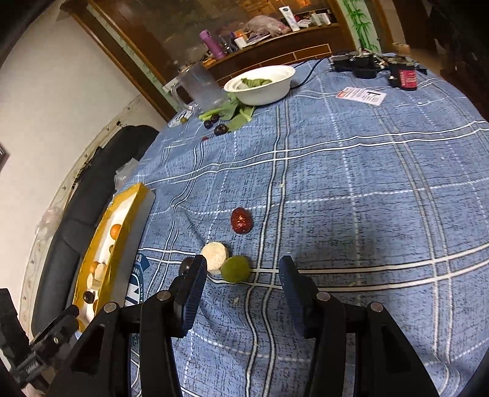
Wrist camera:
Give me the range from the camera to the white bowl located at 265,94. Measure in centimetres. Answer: 29.6 centimetres or so.
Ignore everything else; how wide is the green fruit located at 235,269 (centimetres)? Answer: Somewhere near 2.5 centimetres.
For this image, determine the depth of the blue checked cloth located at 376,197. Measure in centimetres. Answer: It's roughly 13.7 centimetres from the lens.
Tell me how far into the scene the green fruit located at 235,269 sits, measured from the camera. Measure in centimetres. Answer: I'd estimate 15.4 centimetres.
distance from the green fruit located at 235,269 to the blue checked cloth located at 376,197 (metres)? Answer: It comes to 0.141 metres.
